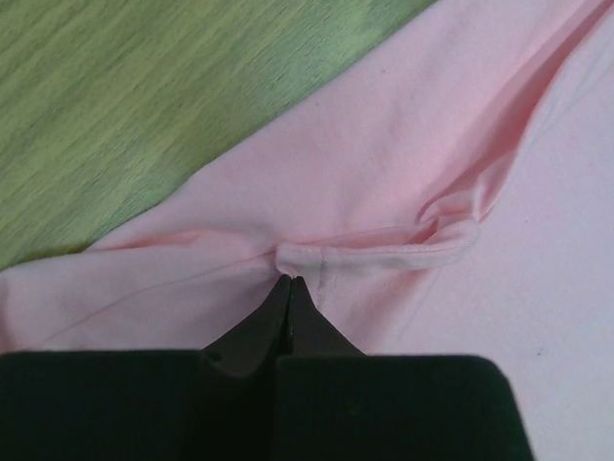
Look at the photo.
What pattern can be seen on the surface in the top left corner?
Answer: It has a streaky wood-grain pattern running diagonally.
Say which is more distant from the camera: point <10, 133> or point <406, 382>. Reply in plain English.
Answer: My answer is point <10, 133>.
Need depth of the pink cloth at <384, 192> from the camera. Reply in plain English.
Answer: 0.153 metres.
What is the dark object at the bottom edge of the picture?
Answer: The gripper's fingers
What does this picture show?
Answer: A dark gripper at the bottom edge is at a fold in a pink cloth lying on a greenish wood-grain surface.
